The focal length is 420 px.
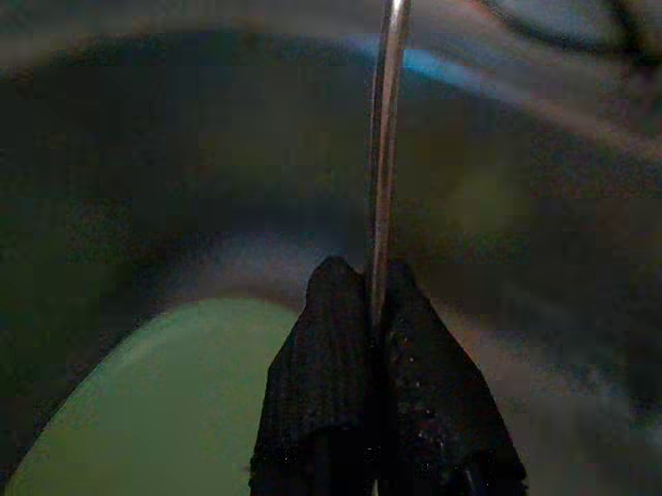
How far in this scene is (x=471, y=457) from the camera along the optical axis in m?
0.054

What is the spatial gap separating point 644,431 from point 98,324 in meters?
0.345

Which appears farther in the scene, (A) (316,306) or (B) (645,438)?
(B) (645,438)

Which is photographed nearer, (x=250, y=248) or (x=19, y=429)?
(x=19, y=429)

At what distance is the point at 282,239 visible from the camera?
0.918 ft

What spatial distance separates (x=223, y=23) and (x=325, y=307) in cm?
17.7

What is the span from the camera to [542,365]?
0.935 ft

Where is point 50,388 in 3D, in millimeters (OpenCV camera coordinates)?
(-140, 71, 209)

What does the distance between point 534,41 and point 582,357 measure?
20.6 cm

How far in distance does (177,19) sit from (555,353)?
304 millimetres

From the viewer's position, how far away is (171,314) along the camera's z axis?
0.851 ft

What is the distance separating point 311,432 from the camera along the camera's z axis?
0.056m

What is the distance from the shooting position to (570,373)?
281mm

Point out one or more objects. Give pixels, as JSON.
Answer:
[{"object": "thin metal utensil handle", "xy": [385, 155]}]

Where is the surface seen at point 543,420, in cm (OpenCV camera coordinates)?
(14.4, 11.5, 27.2)

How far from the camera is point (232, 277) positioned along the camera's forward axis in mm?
276

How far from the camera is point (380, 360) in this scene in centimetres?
7.3

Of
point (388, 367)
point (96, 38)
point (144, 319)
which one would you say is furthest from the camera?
point (144, 319)
